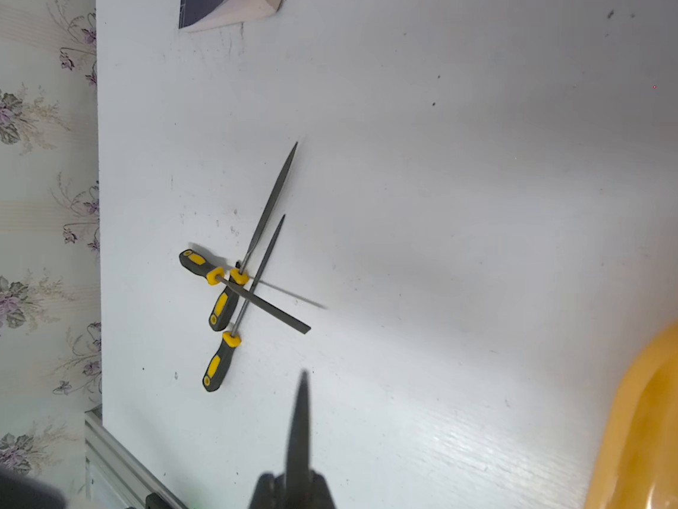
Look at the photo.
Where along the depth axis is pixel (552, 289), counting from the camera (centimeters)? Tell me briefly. Roughly 20.9 cm from the viewpoint.
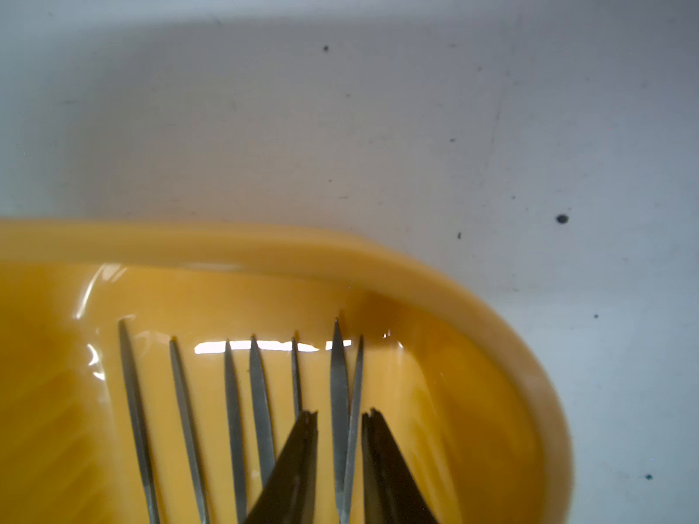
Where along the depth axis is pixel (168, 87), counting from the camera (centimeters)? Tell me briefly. Roughly 9.3 cm from the viewpoint.
